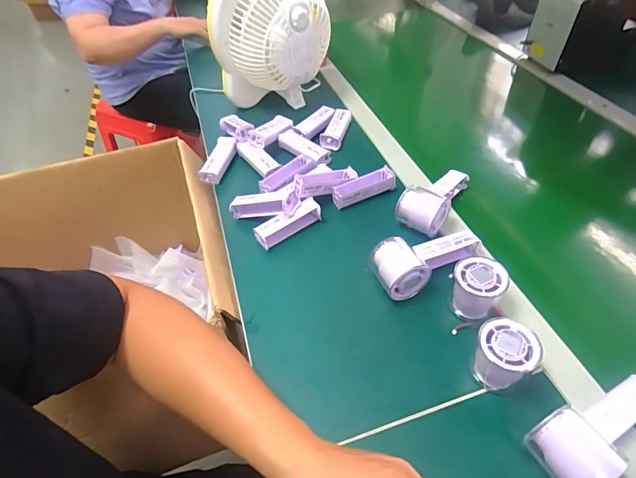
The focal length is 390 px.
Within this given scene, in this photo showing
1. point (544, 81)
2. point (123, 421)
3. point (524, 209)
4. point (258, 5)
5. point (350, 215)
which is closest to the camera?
point (123, 421)

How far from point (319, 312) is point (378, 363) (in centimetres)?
10.0

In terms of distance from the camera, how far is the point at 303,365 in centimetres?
45.9

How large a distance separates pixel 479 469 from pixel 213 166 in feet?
1.893

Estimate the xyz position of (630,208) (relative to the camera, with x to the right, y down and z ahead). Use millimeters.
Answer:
(821, -81, 1029)

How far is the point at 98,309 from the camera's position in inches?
12.89

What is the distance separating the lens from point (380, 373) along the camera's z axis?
443mm

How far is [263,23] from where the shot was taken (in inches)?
27.55

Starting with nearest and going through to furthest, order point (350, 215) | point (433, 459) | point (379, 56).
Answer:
1. point (433, 459)
2. point (350, 215)
3. point (379, 56)

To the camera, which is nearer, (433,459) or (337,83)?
(433,459)

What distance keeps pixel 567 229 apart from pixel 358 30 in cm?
96.7

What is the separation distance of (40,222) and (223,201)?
0.365 meters

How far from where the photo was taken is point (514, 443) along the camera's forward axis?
372mm

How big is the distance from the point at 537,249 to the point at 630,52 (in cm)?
58.4

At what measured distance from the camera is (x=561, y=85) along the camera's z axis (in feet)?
2.785

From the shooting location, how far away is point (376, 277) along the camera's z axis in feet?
1.701

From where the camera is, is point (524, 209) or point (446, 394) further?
point (524, 209)

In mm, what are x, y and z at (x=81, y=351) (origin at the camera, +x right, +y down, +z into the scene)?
(-188, 89, 312)

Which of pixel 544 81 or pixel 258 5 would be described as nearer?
pixel 258 5

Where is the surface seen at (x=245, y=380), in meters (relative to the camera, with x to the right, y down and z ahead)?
(-0.064, 0.124, 0.343)

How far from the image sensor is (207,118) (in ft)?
3.090

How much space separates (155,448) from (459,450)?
37.1 centimetres

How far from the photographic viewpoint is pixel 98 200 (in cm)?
74.8
